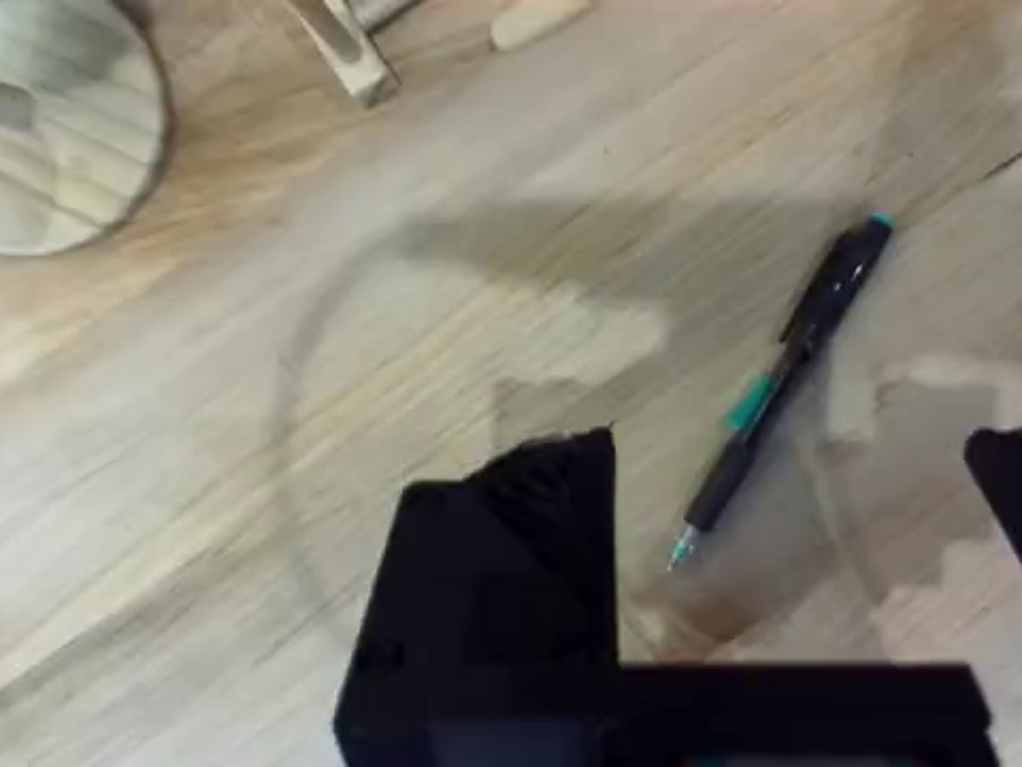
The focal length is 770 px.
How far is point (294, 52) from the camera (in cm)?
28.0
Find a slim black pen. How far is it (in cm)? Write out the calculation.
Pixel: (782, 395)
Edge pixels: (687, 524), (877, 215)
Span in pixels = √((877 - 687)² + (524 - 215)²) = 363 px
Physical span ≈ 12.8 cm
Depth = focal length × physical span / span in pixels = 770 × 12.8 / 363 = 27.2 cm
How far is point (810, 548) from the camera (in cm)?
28.7
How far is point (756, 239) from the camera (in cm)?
28.2
